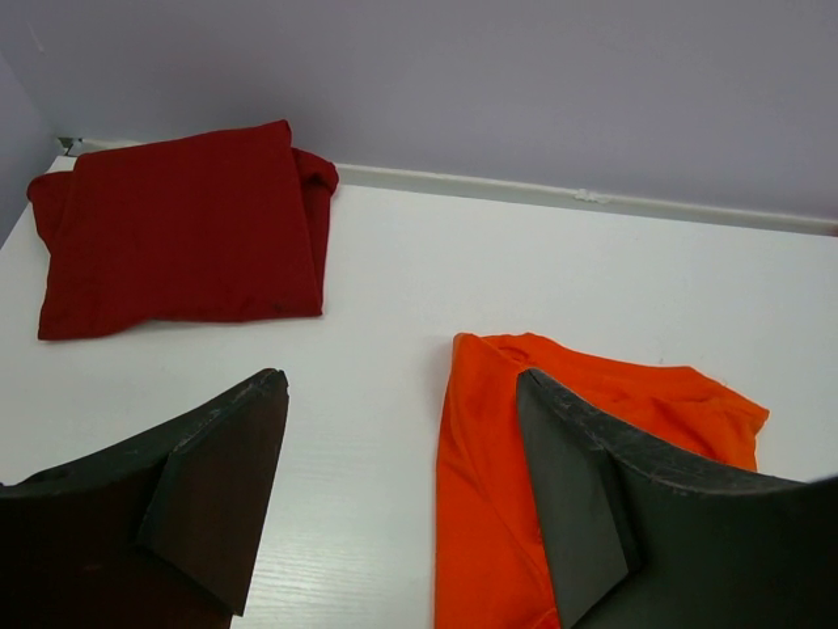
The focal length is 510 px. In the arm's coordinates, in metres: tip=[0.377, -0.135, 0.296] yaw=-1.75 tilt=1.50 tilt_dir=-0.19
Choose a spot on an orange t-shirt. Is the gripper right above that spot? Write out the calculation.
Orange t-shirt: pixel (492, 575)
Spot straight below the gripper: (374, 559)
Gap right in the picture ≈ 0.087 m
Gap up in the picture ≈ -0.012 m
Picture right, in the arm's axes = (cos(yaw), sin(yaw)) = (cos(-1.75), sin(-1.75)) = (-0.178, -0.984)
Picture up, in the arm's axes = (-sin(yaw), cos(yaw)) = (0.984, -0.178)
Move = gap right × picture right + gap up × picture up = 0.087 × (-0.178, -0.984) + (-0.012) × (0.984, -0.178) = (-0.027, -0.083) m
New position = tip + move = (0.377, -0.135) + (-0.027, -0.083) = (0.350, -0.218) m
Length of the move = √((-0.027)² + (-0.083)²) = 0.087 m
Lined up (within 0.02 m)? 0.087 ≥ 0.02, so no
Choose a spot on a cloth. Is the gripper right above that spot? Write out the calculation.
Cloth: pixel (199, 228)
Spot straight below the gripper: (374, 559)
Gap right in the picture ≈ -0.179 m
Gap up in the picture ≈ 0.276 m
Picture right, in the arm's axes = (cos(yaw), sin(yaw)) = (cos(-1.75), sin(-1.75)) = (-0.178, -0.984)
Picture up, in the arm's axes = (-sin(yaw), cos(yaw)) = (0.984, -0.178)
Move = gap right × picture right + gap up × picture up = -0.179 × (-0.178, -0.984) + 0.276 × (0.984, -0.178) = (0.303, 0.127) m
New position = tip + move = (0.377, -0.135) + (0.303, 0.127) = (0.680, -0.008) m
Length of the move = √(0.303² + 0.127²) = 0.329 m
Lined up (within 0.02 m)? 0.329 ≥ 0.02, so no
